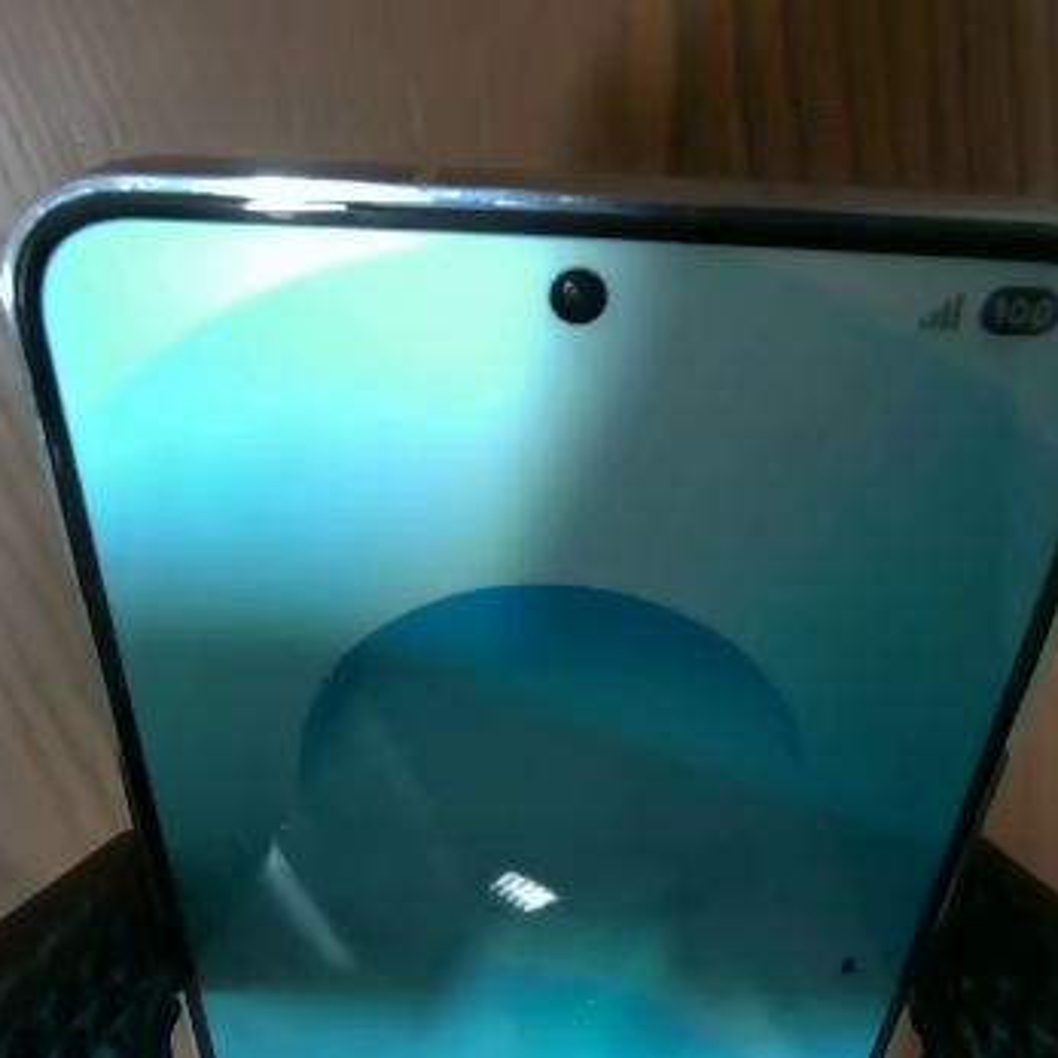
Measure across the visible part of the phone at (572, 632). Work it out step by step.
Real size ≈ 7.3 cm
Endpoints: (92, 632), (1047, 632)
Apparent size = 1047 - 92 = 955 px
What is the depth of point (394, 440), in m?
0.07
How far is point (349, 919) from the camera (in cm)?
9.2
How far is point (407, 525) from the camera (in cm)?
7.1
